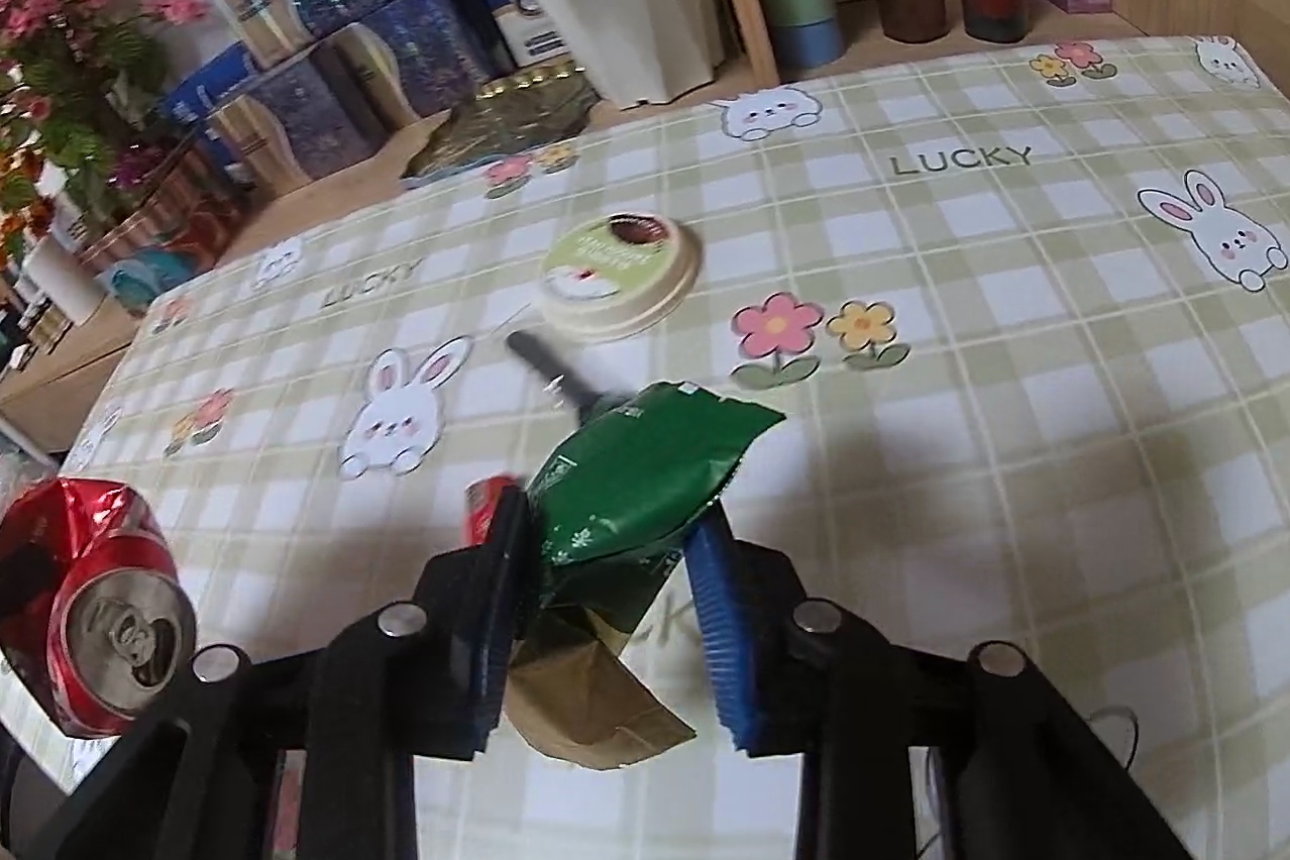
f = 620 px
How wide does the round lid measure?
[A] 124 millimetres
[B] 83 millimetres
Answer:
[B]
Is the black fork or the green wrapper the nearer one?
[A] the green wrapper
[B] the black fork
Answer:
[A]
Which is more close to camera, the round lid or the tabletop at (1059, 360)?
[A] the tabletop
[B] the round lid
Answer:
[A]
